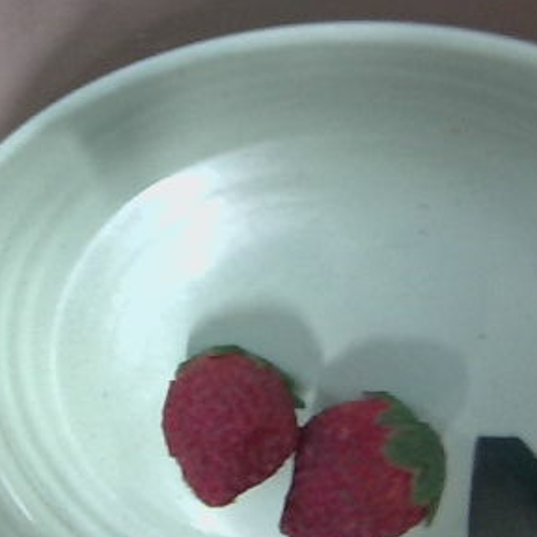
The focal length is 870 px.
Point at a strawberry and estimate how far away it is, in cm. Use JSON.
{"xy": [368, 476], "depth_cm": 18.2}
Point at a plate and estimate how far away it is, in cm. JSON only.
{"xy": [463, 222], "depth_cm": 16.9}
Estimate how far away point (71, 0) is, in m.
0.168
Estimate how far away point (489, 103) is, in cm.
14.7
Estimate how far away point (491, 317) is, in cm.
18.0
